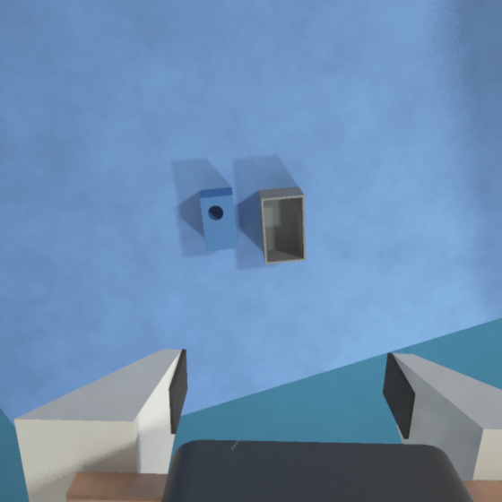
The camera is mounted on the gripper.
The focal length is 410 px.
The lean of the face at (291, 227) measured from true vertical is 90°.
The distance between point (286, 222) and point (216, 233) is 0.09 metres.
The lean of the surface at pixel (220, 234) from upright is 90°.
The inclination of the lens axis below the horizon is 67°.
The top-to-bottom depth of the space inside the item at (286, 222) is 0.04 metres.
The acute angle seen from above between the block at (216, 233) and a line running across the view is 85°.
